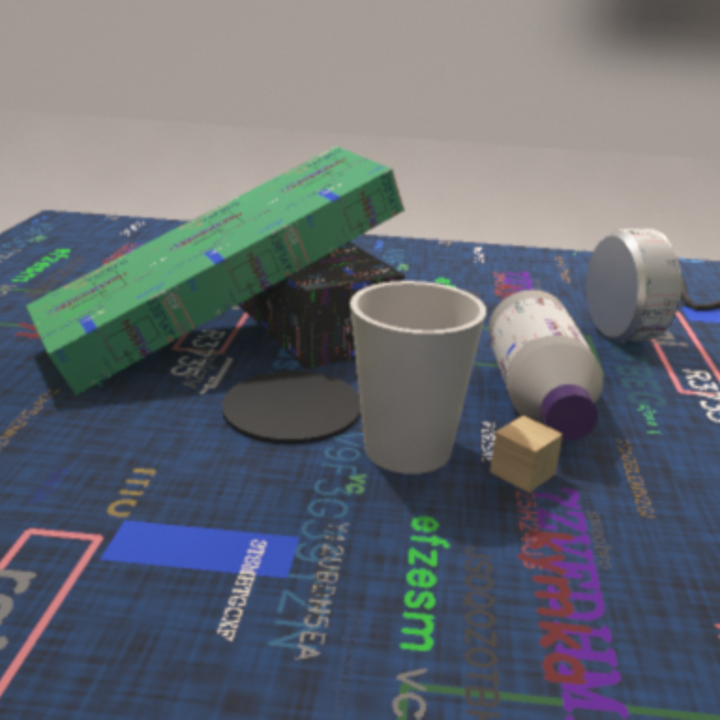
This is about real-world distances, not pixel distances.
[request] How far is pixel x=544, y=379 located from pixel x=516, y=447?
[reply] 53 mm.
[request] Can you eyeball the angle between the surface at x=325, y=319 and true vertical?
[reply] 0 degrees.
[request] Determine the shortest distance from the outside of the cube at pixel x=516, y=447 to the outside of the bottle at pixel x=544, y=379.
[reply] 5 mm.
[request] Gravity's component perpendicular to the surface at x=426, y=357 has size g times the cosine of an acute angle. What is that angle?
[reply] 83 degrees.
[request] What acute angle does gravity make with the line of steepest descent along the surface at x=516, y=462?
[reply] 0 degrees.
